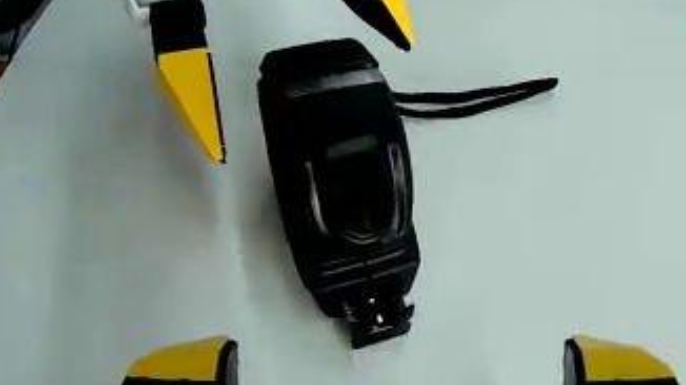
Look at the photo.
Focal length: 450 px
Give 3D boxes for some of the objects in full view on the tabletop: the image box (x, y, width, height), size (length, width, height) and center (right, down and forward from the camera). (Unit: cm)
black handheld device: [257, 40, 164, 309], [8.0, 4.2, 8.4], [-0.1, 0.5, 15.9] cm

